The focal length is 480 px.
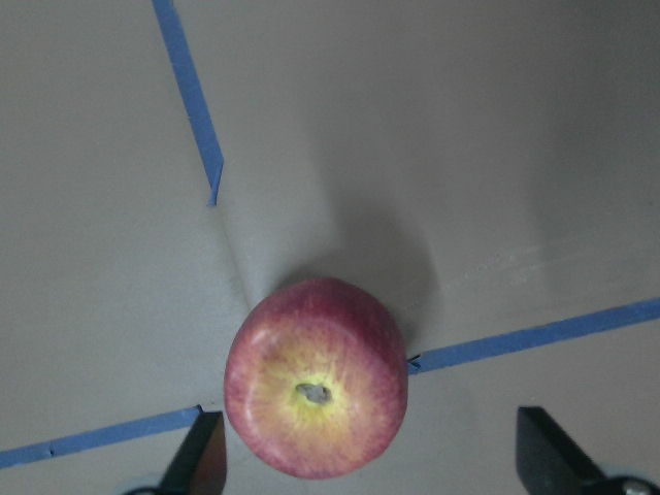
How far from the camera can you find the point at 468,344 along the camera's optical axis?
0.222 m

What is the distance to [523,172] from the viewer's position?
0.676 ft

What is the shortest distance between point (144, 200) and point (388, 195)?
0.371 feet

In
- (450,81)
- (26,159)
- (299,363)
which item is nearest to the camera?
(299,363)

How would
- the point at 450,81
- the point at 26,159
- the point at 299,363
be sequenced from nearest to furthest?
the point at 299,363 < the point at 450,81 < the point at 26,159

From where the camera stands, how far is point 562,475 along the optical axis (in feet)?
0.380

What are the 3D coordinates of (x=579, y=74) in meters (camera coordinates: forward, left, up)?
(0.197, -0.102, 0.072)

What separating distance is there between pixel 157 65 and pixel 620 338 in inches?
9.48

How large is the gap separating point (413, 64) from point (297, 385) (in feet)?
0.454

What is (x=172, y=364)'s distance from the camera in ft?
0.780

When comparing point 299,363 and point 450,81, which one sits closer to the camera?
point 299,363

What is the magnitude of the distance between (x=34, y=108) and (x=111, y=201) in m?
0.055

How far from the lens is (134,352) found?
0.782 ft

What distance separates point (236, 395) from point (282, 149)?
0.106 meters

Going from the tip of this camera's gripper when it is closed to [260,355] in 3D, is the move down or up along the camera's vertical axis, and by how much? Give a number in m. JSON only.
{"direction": "up", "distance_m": 0.020}

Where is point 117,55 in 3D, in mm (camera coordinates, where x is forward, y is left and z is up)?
(213, 95, 86)

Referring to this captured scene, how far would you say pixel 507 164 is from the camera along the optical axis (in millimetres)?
206

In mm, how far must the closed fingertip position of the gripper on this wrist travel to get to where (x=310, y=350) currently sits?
31

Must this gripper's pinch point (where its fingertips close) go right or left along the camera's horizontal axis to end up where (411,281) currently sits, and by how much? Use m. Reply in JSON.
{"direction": "right", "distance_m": 0.025}

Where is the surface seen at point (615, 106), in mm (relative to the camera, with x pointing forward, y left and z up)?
(198, -118, 59)

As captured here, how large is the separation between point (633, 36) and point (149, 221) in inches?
8.78

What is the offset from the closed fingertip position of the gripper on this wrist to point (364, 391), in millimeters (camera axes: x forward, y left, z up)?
(7, 1, 8)

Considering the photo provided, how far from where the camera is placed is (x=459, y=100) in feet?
0.666

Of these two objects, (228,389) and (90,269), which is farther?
(90,269)

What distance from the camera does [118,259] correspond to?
231 millimetres

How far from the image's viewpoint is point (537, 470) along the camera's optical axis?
0.427 ft
